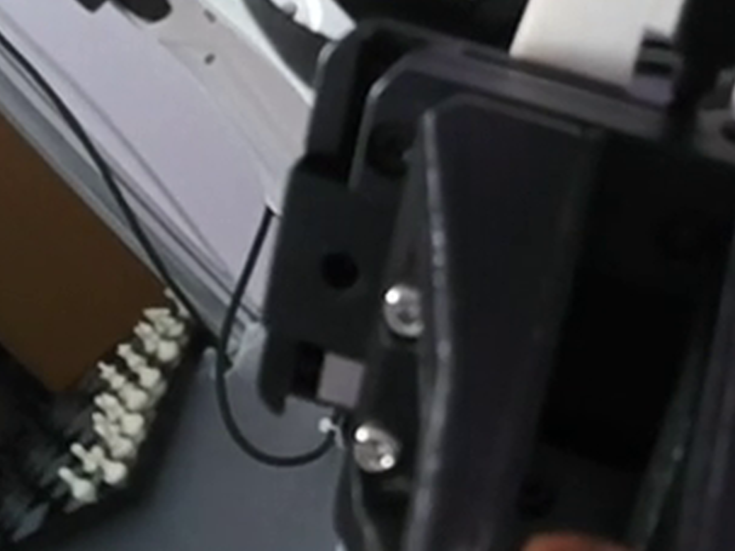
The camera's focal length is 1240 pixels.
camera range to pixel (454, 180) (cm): 14.3
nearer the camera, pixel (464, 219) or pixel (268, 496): pixel (464, 219)
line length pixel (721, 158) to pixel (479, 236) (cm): 3.4
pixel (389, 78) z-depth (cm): 15.8
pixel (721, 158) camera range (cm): 14.6
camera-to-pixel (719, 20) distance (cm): 16.9
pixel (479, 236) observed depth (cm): 13.7
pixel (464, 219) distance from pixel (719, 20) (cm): 5.8
